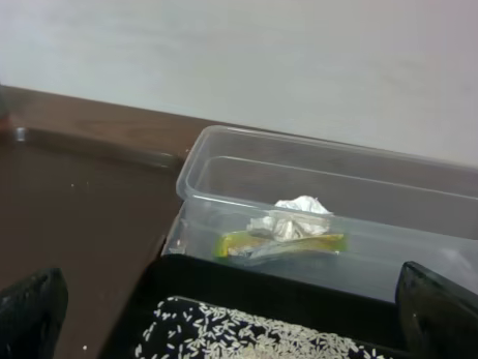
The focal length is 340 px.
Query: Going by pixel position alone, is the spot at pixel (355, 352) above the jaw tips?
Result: No.
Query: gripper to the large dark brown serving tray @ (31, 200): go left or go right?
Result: Left.
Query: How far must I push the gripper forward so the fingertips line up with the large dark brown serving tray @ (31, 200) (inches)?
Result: 9.8 in.
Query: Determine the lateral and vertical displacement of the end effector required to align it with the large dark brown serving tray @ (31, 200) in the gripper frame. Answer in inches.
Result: 8.5 in left, 4.4 in down.
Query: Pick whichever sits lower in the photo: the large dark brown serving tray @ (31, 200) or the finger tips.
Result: The finger tips.
